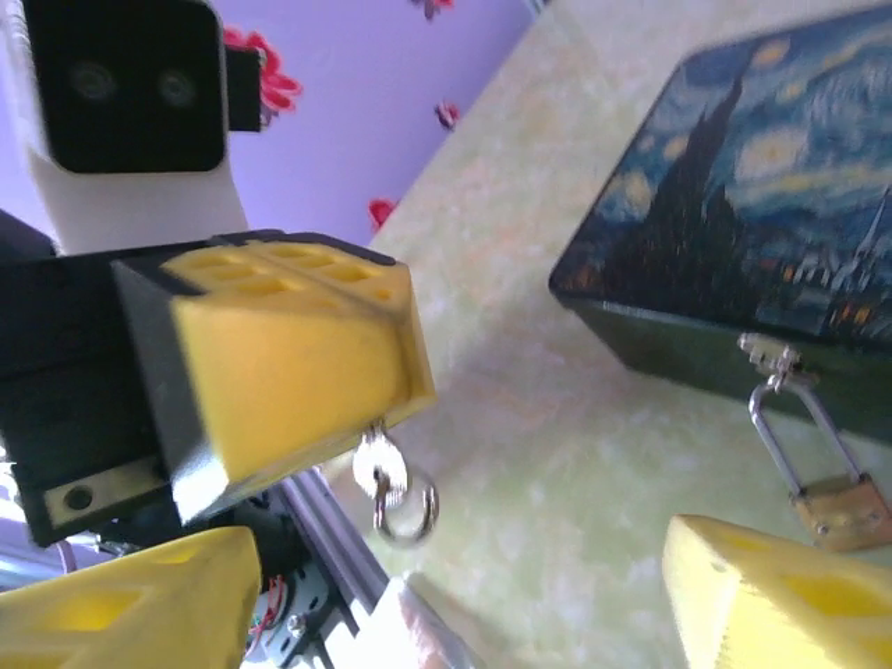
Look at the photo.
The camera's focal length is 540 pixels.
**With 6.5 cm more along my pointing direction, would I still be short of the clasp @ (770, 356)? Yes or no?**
yes

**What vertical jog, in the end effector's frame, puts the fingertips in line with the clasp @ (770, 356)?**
2.1 cm down

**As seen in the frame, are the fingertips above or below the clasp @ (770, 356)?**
below

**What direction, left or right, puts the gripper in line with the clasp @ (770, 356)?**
right

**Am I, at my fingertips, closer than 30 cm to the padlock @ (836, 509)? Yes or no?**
yes

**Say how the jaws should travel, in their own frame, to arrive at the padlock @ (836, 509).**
15.0 cm to the right, 7.8 cm down and 9.4 cm forward

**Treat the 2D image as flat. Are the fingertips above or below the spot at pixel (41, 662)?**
above

